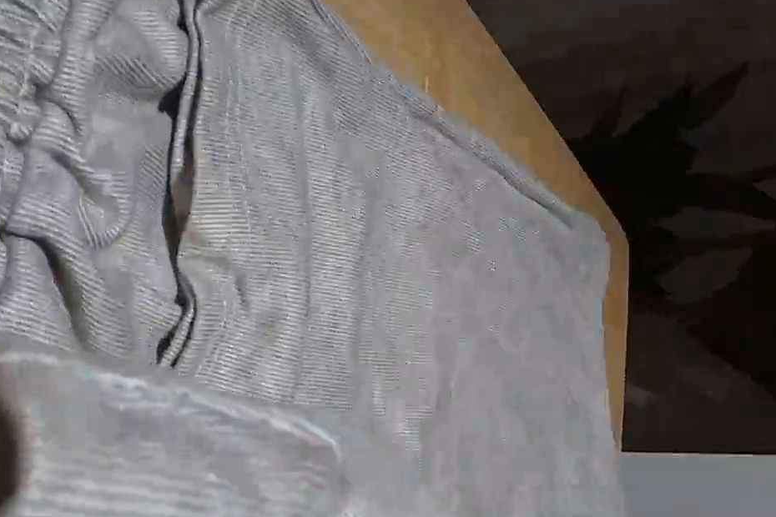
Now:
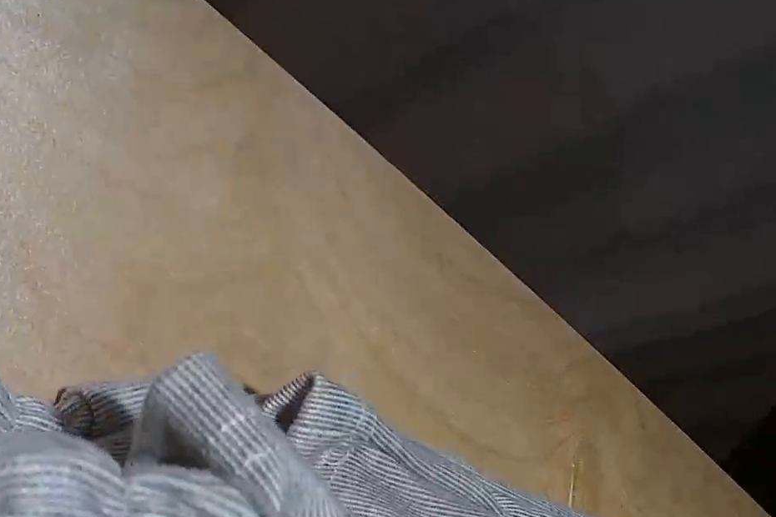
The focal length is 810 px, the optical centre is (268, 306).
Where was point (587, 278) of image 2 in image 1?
hidden
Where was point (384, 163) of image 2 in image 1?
out of view
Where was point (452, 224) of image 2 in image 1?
out of view
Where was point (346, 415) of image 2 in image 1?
out of view
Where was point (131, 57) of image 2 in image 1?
out of view
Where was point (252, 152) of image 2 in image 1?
out of view
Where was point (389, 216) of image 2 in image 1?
out of view
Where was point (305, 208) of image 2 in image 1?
out of view
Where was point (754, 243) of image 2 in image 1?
out of view
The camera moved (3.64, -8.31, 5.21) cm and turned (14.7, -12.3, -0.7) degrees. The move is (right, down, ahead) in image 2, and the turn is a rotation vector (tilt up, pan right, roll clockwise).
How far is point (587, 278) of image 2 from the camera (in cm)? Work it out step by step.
Same point in image 1: hidden, so can't triangulate
Depth by eye: about 110.7 cm
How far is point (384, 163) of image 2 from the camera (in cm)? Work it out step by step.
Same point in image 1: out of view, so can't triangulate
Depth by eye: about 29.4 cm
